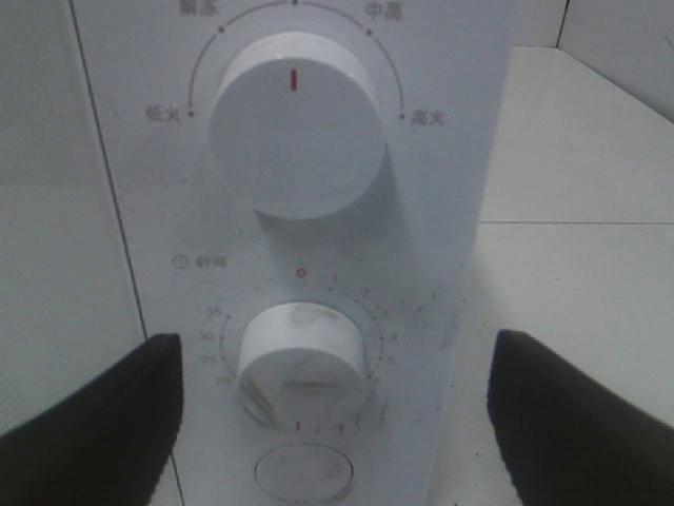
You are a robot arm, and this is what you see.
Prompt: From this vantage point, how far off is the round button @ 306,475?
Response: 19.5 centimeters

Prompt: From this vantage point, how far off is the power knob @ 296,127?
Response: 10.7 centimeters

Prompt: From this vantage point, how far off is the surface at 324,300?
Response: 15.1 centimeters

